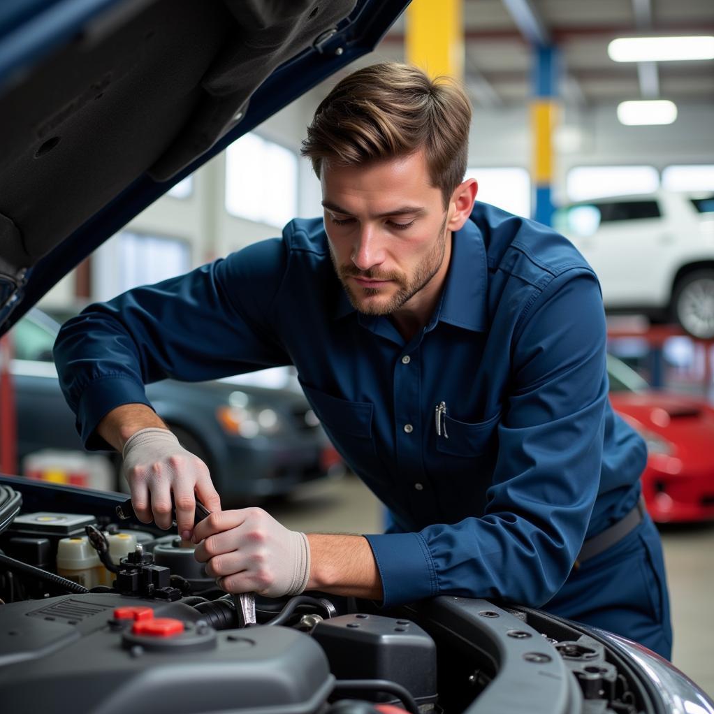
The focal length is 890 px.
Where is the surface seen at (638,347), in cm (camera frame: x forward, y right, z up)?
(1287, 407, 14)

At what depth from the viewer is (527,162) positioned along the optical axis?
526 inches

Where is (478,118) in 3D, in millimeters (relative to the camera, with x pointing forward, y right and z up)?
(13648, 1868, 3655)

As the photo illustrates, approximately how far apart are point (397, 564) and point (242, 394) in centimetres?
395

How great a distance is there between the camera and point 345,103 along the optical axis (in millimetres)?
1384

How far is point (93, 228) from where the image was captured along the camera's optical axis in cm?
154

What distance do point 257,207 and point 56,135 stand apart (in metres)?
10.4

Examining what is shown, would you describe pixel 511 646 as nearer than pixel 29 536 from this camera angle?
Yes

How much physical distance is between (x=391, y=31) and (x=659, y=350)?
4.19m

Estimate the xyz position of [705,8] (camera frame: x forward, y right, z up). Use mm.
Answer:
(8391, 3280, 3287)

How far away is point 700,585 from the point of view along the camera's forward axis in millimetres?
4188

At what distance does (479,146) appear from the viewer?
13.5m

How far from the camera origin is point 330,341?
1573mm

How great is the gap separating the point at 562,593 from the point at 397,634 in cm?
67

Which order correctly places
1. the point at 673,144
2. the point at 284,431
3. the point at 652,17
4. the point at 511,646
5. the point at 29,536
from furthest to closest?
the point at 673,144
the point at 652,17
the point at 284,431
the point at 29,536
the point at 511,646

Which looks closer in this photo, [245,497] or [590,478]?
[590,478]

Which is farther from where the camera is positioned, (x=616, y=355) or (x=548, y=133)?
(x=616, y=355)

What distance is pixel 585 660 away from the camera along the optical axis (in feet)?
3.30

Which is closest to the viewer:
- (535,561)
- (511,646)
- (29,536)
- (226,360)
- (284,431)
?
(511,646)

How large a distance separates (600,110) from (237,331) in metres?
12.9

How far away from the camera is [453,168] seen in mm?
1414

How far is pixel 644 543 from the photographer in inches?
64.7

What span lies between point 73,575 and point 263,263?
0.65 m
